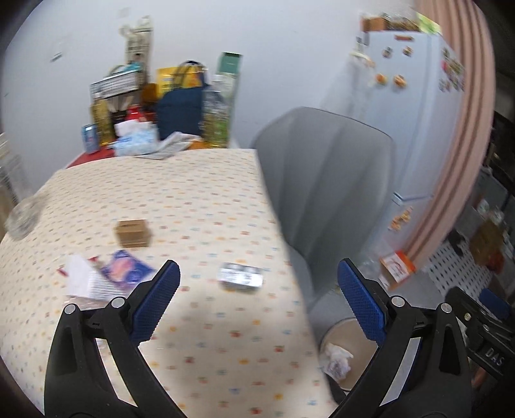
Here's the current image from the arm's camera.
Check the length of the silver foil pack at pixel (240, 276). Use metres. 0.048
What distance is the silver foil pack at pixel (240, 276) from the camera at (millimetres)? 199
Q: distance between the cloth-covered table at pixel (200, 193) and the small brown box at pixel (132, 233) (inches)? 6.6
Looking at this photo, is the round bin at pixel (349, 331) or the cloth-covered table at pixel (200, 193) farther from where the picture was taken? round bin
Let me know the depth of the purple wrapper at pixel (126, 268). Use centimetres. 19.1
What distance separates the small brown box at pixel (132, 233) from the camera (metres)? 0.230
